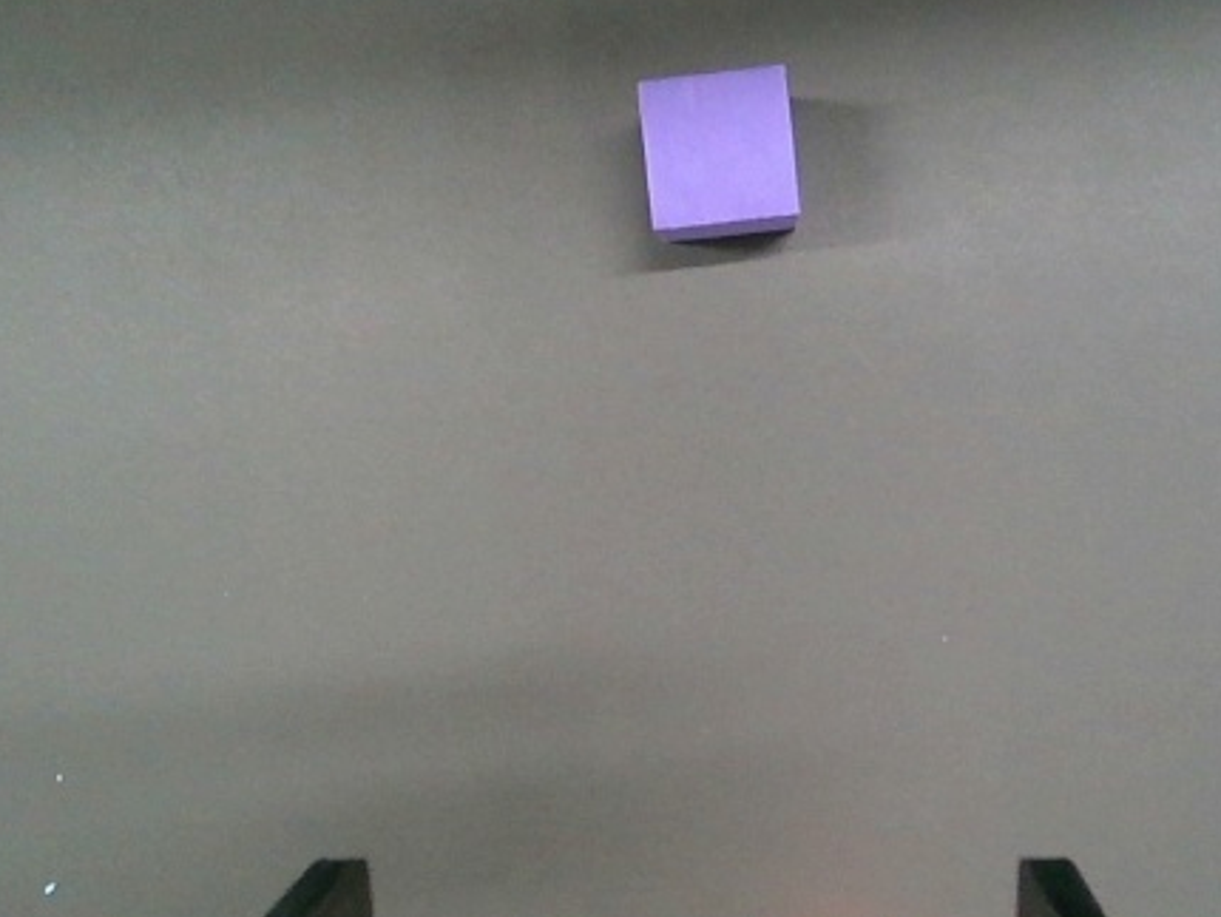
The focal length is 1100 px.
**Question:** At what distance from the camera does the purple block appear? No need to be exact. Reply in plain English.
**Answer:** Depth: 0.45 m.

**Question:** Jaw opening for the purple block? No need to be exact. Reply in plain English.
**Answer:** 0.06 m, roughly.

